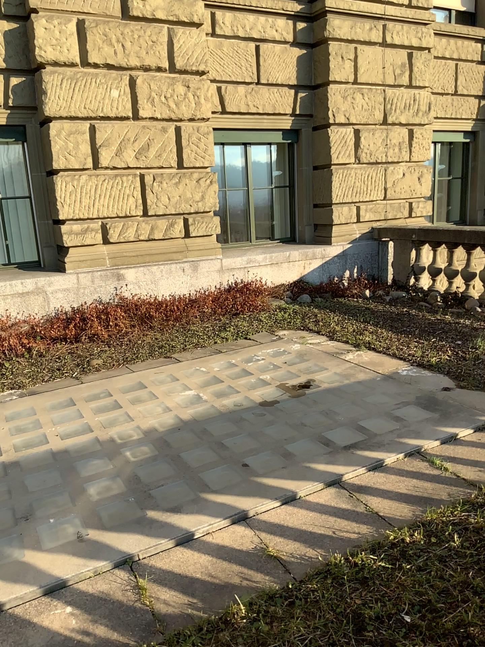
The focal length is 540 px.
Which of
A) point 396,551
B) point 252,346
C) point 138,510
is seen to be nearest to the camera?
point 396,551

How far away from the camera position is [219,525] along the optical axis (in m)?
2.19

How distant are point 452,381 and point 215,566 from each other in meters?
2.18

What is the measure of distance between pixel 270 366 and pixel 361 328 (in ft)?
3.95

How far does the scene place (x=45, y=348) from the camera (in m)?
4.75

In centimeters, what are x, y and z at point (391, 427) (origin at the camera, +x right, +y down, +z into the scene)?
(82, 61, 293)

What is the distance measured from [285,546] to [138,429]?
1301 mm

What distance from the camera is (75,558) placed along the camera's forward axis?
2.03 m

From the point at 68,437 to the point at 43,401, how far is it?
67cm

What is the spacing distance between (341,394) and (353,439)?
0.59 m

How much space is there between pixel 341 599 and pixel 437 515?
0.61 metres

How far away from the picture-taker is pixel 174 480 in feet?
8.31

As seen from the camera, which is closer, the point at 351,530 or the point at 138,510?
the point at 351,530

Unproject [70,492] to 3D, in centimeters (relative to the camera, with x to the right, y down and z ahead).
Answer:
(-79, 82, 248)

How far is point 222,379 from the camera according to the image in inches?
150

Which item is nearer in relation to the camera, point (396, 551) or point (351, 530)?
point (396, 551)

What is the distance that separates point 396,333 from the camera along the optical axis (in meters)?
4.60

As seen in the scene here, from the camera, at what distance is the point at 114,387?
12.6ft

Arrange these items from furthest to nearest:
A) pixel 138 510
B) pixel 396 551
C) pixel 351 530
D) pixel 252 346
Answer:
pixel 252 346, pixel 138 510, pixel 351 530, pixel 396 551

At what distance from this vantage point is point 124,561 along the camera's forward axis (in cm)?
202

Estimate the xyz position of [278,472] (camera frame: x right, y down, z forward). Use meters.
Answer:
(0.17, 0.75, 2.56)

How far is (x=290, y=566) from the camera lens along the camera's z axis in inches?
77.5
